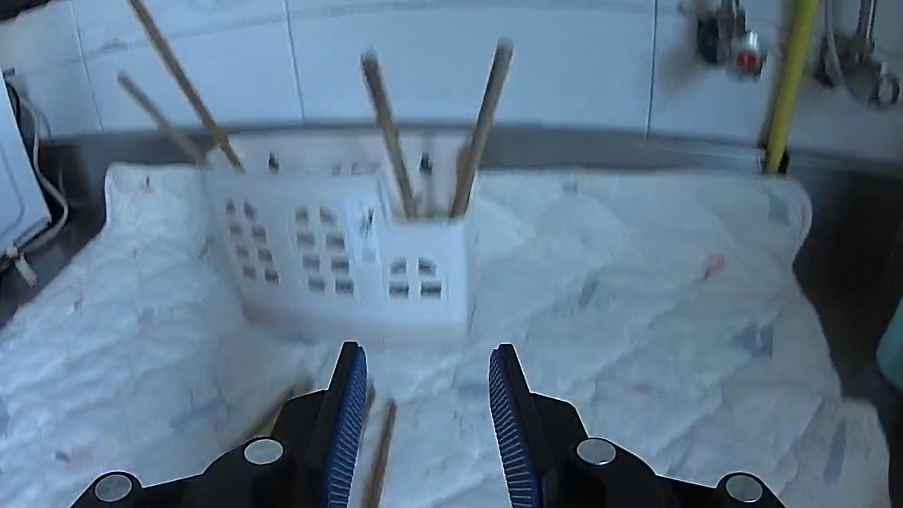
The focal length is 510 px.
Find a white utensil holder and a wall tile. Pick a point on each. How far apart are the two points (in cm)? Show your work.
White utensil holder: pixel (322, 249), depth ≈ 34.1 cm
Wall tile: pixel (580, 68), depth ≈ 40.0 cm
Offset in the image plane ≈ 25.4 cm
Depth offset = 40.0 − 34.1 = 5.9 cm
Straight-line distance = √(offset in the image plane² + depth offset²) = √(25.4² + 5.9²) = 26.1 cm
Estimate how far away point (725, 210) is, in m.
0.39
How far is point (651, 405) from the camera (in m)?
0.30
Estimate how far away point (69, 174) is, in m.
0.63
